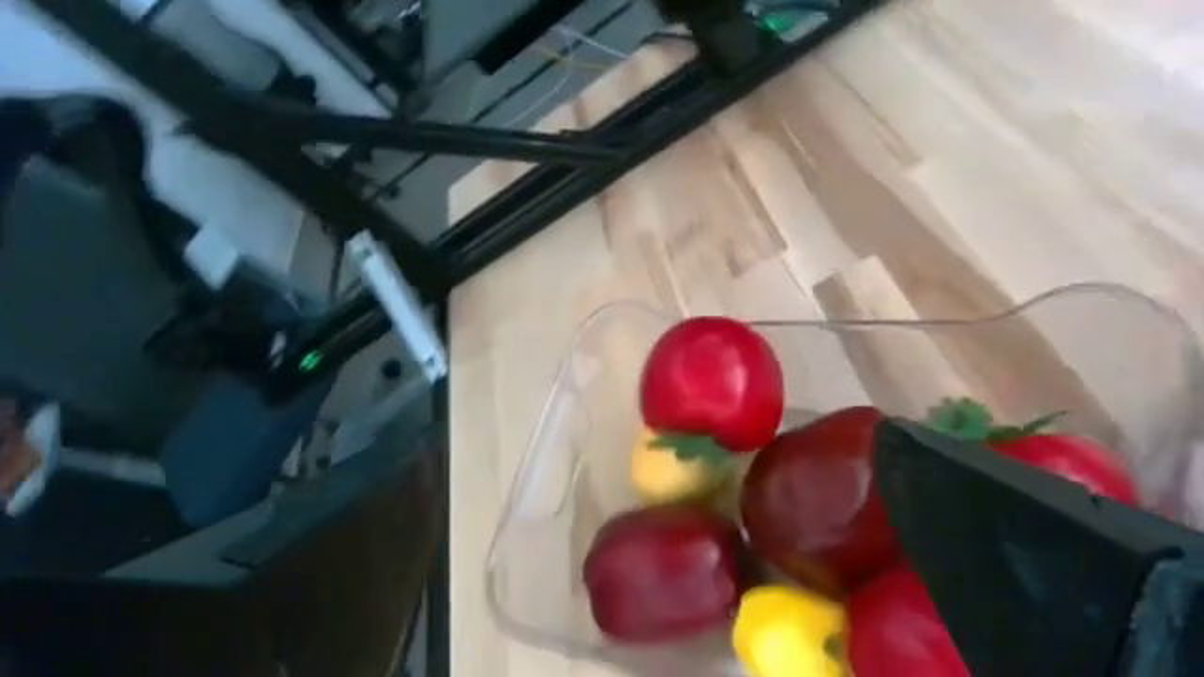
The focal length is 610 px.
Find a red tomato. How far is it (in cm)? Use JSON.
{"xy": [712, 395], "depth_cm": 27.1}
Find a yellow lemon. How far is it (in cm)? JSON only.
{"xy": [787, 632], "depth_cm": 25.4}
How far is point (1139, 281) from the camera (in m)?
0.29
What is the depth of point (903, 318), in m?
0.35
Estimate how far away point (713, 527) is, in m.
0.30
